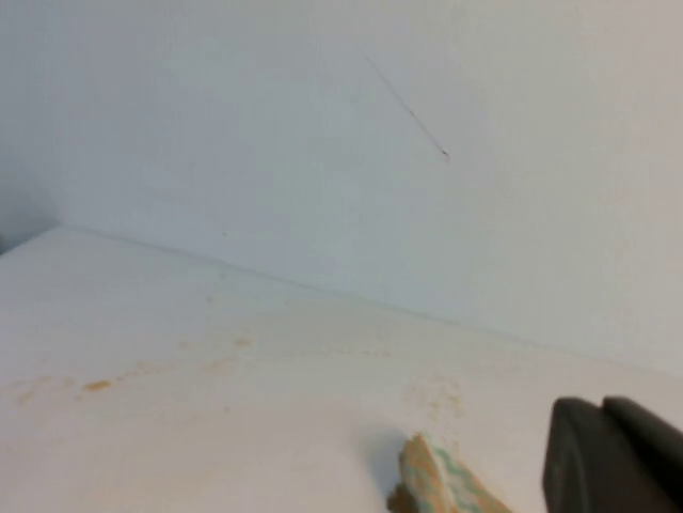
1. In this picture, how far from the camera is the point at x=369, y=451? Answer in inches. Reply in plain English.
Its depth is about 20.8 in.
2. Tell me the distance between the camera and the point at x=564, y=251. Answer in inches. Reply in plain English.
That's 23.2 in.
3. How far off is the point at x=571, y=390 from the point at x=340, y=114? Answer in inches. Reply in plain English.
That's roughly 13.0 in.
4. Is the point at x=131, y=403 at less than 50 in from the camera? Return a boolean.
True
5. Is the point at x=340, y=114 more than 10 in from where the picture was taken? Return a boolean.
True
6. How far from the camera would you say the point at x=43, y=356 is? Answer in inches. Reply in plain English.
Maybe 23.8 in.
